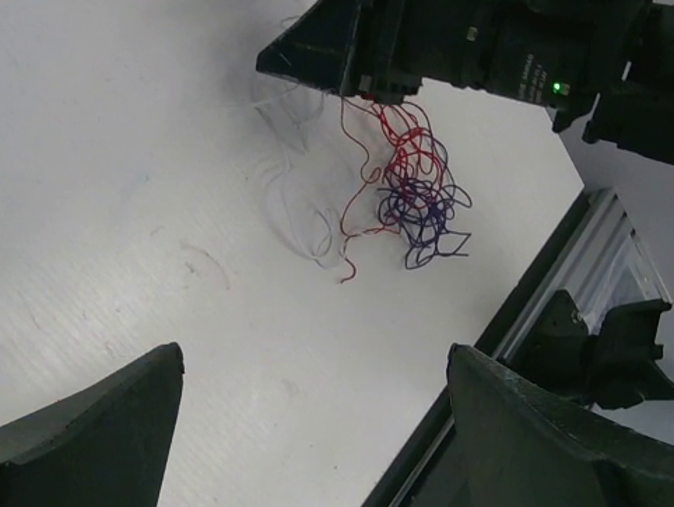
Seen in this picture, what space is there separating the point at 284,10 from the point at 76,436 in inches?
17.73

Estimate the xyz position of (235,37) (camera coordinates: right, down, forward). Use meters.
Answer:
(-0.079, -0.168, 0.436)

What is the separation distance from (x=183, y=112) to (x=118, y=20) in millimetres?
73

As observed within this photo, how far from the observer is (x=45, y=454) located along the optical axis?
0.243 ft

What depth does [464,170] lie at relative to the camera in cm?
58.0

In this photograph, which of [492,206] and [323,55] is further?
[492,206]

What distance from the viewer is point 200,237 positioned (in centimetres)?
38.8

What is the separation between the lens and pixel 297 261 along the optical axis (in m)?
0.43

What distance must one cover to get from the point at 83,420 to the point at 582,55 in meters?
0.30

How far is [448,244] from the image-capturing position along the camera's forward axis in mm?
547

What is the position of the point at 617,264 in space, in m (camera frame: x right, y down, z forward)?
(0.373, 0.015, 0.738)

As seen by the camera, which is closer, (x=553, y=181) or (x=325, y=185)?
(x=325, y=185)

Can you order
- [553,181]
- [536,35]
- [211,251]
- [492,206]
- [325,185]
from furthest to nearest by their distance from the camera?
[553,181] → [492,206] → [325,185] → [211,251] → [536,35]

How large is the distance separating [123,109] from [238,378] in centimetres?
20.0

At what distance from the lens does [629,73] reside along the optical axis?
0.29 meters

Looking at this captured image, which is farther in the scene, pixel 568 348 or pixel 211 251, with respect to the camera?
pixel 568 348

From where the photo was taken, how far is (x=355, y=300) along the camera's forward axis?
0.47 metres

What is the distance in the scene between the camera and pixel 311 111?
0.47 metres

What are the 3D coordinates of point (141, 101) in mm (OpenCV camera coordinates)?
(-134, -104, 379)

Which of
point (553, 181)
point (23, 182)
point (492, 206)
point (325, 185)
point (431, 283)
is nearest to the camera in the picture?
point (23, 182)

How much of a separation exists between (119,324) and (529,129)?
0.52m

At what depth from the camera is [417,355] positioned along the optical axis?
49.8 centimetres

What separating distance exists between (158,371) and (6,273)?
0.24 m
